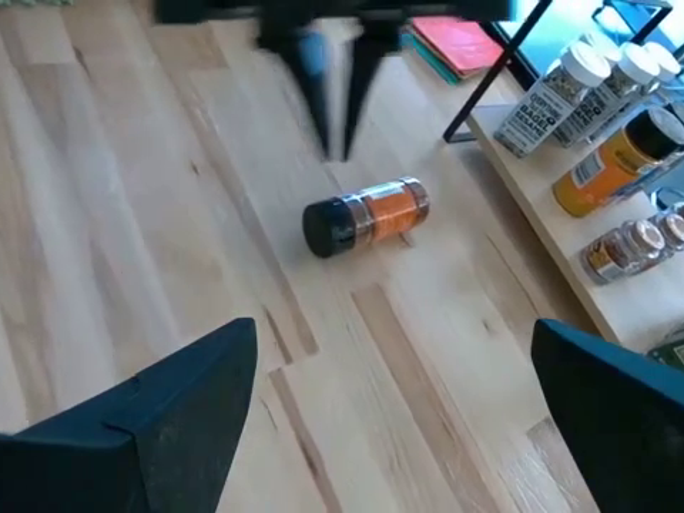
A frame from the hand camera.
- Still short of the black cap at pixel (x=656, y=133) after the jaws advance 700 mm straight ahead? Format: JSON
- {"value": false}
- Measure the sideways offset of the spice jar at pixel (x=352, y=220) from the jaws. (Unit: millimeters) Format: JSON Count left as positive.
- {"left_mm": 11}
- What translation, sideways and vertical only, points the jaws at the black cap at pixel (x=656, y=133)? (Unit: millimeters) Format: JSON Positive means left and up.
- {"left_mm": -243, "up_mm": 19}
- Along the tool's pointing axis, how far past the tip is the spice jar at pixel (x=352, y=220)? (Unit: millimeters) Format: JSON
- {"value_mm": 239}
